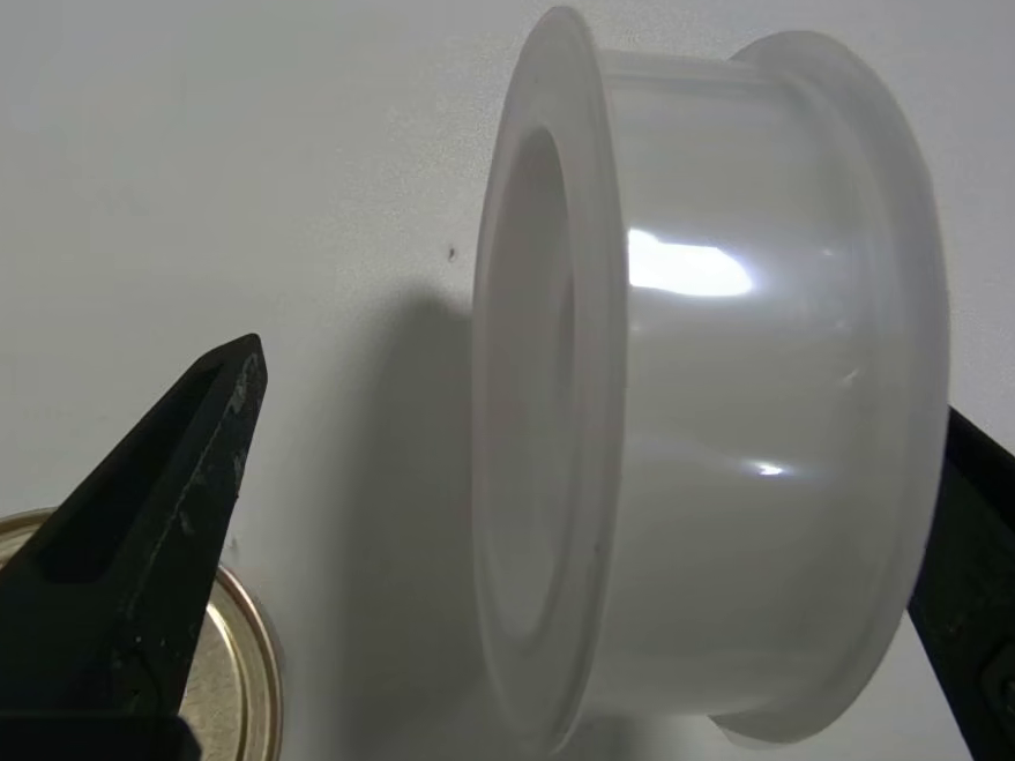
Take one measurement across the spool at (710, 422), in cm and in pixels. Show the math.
True size ≈ 8.2 cm
Opposite edges: (710, 60), (710, 716)
Size in pixels = 716 - 60 = 656 px
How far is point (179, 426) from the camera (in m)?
0.097
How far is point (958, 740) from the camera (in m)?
0.163
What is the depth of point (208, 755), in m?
0.137
